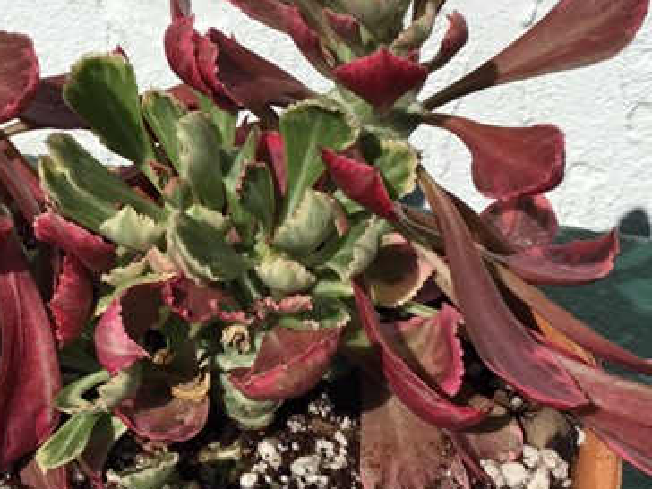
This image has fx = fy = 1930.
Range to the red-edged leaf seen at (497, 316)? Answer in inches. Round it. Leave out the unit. 17
